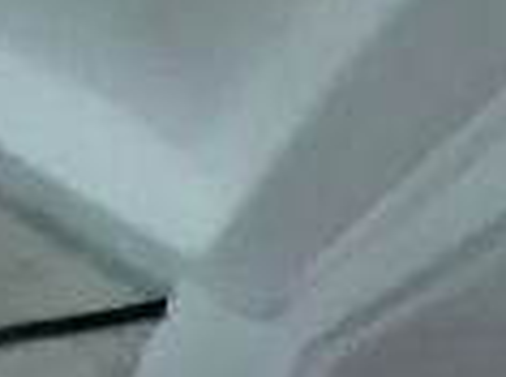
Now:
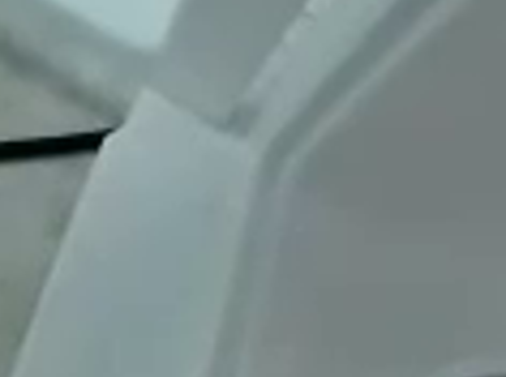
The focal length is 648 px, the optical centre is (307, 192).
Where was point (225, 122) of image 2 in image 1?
[262, 312]
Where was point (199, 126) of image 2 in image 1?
[238, 318]
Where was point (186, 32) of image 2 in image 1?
[233, 242]
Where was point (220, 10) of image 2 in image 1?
[263, 238]
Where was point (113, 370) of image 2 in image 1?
out of view
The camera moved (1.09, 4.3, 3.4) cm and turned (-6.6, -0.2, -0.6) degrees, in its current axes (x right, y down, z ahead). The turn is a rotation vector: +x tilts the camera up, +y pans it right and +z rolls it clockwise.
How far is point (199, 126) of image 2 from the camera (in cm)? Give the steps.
Match in image 1: (238, 318)
Lens distortion: small
With the camera's turn undone = (238, 318) rotated by (6.6, 0.2, 0.6) degrees = (240, 241)
Parallax in y = 241 - 126 = 115 px
Pixels from centre = 241 - 192 = 49 px
Depth = (focal length × move down - pixels from centre × move ahead) / parallax = (648 × 4.3 - 49 × 3.4) / 115 = (2786.4 - 166.6) / 115 = 2619.8 / 115 = 22.8 cm
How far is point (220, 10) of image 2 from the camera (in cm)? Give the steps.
Match in image 1: (263, 238)
Lens distortion: small
With the camera's turn undone = (263, 238) rotated by (6.6, 0.2, 0.6) degrees = (265, 163)
Parallax in y = 163 - 10 = 153 px
Pixels from centre = 163 - 192 = -29 px
Depth = (focal length × move down - pixels from centre × move ahead) / parallax = (648 × 4.3 - (-29) × 3.4) / 153 = (2786.4 - (-98.6)) / 153 = 2885 / 153 = 18.9 cm
